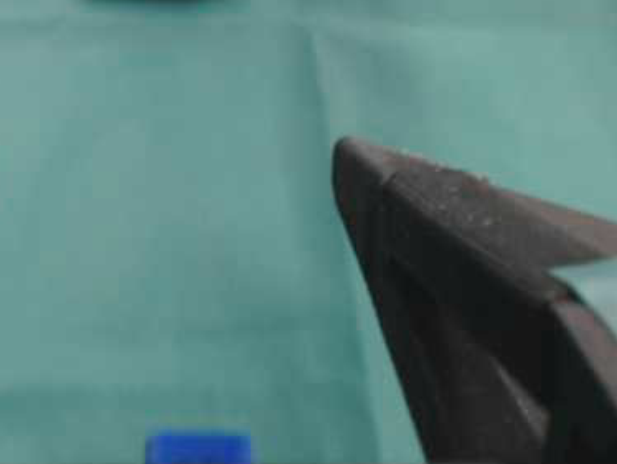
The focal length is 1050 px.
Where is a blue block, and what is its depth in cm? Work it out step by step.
Location: (169, 449)
Endpoints: (146, 451), (249, 451)
Size in the image = 249 - 146 = 103 px
True size: about 3.9 cm
Distance = focal length * true size / size in the image = 1050 * 3.9 / 103 = 39.8 cm
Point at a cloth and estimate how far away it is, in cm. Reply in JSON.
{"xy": [162, 279], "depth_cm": 50.3}
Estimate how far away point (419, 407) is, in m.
0.13
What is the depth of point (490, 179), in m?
0.55
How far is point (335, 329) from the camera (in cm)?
48.1
